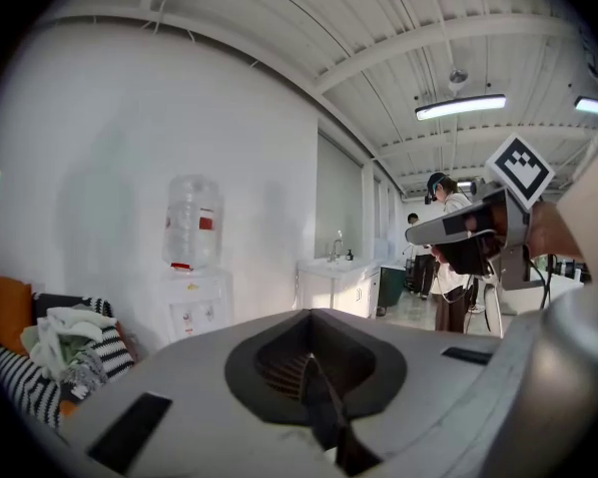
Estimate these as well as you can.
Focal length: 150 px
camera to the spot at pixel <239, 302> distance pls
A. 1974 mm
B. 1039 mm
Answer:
B
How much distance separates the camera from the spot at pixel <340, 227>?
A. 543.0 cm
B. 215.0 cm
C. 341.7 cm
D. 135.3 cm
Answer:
B
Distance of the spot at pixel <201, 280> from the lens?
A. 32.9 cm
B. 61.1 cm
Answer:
B
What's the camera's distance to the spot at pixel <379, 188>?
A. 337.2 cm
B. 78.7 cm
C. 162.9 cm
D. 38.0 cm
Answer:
A
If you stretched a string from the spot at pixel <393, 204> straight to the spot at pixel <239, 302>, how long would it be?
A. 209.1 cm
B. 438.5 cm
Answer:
B
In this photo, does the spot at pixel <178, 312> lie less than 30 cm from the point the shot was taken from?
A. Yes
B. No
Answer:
B
